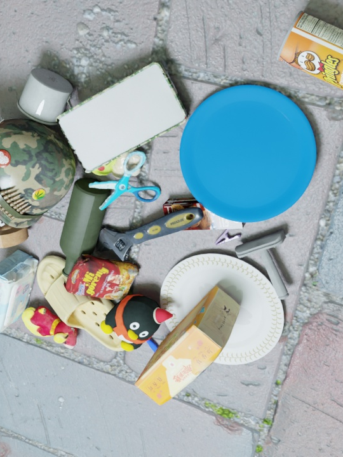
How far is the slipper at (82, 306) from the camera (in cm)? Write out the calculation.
Edge pixels: (36, 270), (122, 350)
True span across the view ≈ 24.5 cm
Span in the image = √((122 - 36)² + (350 - 270)²) = 117 px
Focal length ≈ 580 px
Depth = focal length × true span / span in the image = 580 × 24.5 / 117 = 121.5 cm
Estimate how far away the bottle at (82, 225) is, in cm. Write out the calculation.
Edge pixels: (92, 178), (67, 274)
True span across the view ≈ 19.4 cm
Span in the image = √((92 - 67)² + (274 - 178)²) = 99 px
Depth = focal length × true span / span in the image = 580 × 19.4 / 99 = 113.7 cm
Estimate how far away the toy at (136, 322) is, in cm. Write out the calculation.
Edge pixels: (160, 307), (122, 348)
True span across the view ≈ 11.0 cm
Span in the image = √((160 - 122)² + (348 - 307)²) = 56 px
Depth = focal length × true span / span in the image = 580 × 11.0 / 56 = 113.9 cm
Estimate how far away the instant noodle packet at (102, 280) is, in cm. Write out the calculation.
Edge pixels: (69, 273), (132, 284)
True span across the view ≈ 12.6 cm
Span in the image = √((132 - 69)² + (284 - 273)²) = 64 px
Depth = focal length × true span / span in the image = 580 × 12.6 / 64 = 114.2 cm
